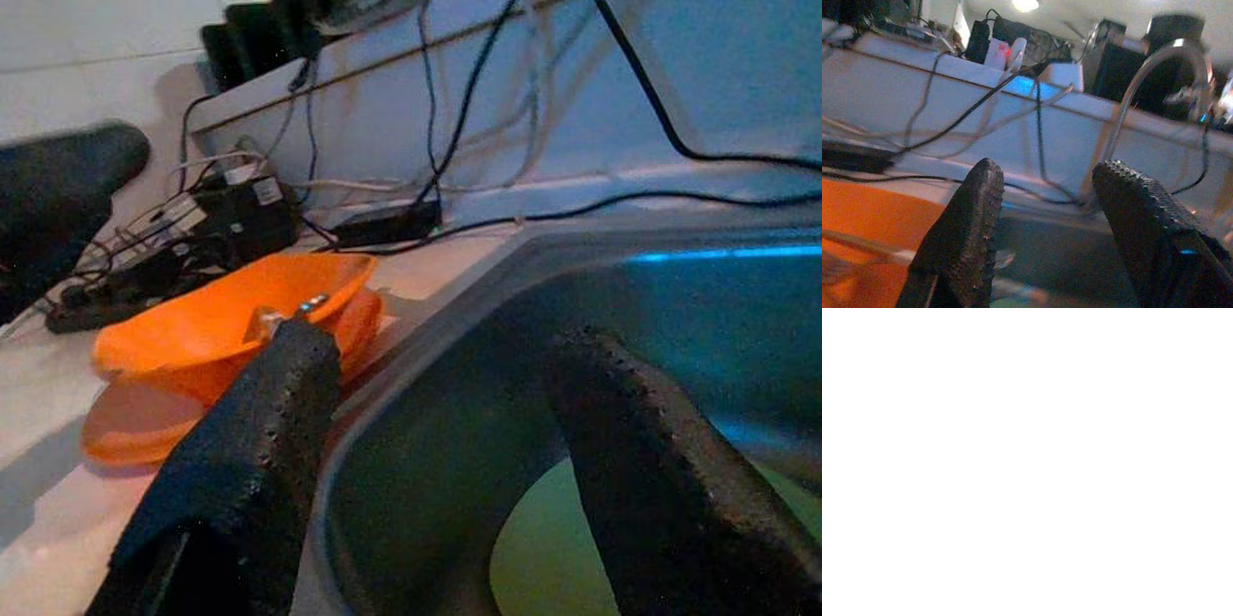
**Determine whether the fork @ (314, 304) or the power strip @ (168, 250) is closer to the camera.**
fork

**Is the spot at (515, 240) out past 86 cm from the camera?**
no

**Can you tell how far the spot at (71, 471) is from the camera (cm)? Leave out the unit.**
33.9

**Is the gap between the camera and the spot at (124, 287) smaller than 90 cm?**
yes

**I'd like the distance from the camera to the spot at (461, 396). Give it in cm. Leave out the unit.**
36.1

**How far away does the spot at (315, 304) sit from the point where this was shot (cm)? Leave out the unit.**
30.5

